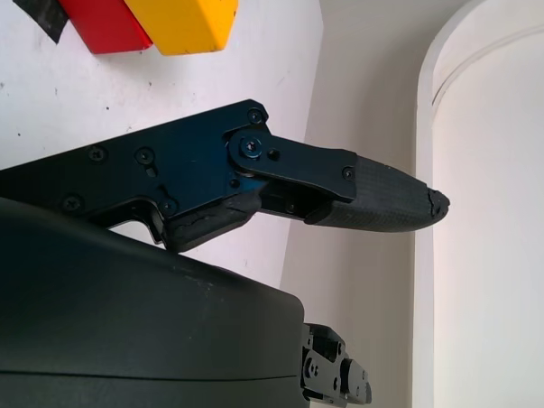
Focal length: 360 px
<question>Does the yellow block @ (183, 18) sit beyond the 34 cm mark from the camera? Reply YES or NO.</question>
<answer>NO.</answer>
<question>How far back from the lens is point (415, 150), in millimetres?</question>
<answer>580 mm.</answer>
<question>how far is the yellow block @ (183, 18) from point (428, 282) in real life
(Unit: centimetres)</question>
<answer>43.0 cm.</answer>
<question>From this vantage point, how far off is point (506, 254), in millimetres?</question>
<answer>575 mm.</answer>
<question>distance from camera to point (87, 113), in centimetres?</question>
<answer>23.8 cm.</answer>
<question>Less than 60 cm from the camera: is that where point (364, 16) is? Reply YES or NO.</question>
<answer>NO.</answer>
